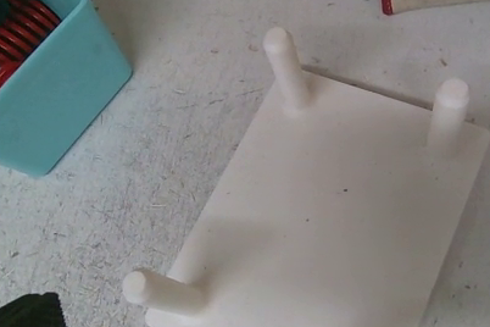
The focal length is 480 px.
**fingertips to the white base plate near x=316, y=247, forward component along the approach axis only?**
11.5 cm.

**Does the extended centerline of the gripper come within 4 cm of the white base plate near x=316, y=247? Return a boolean.**
False

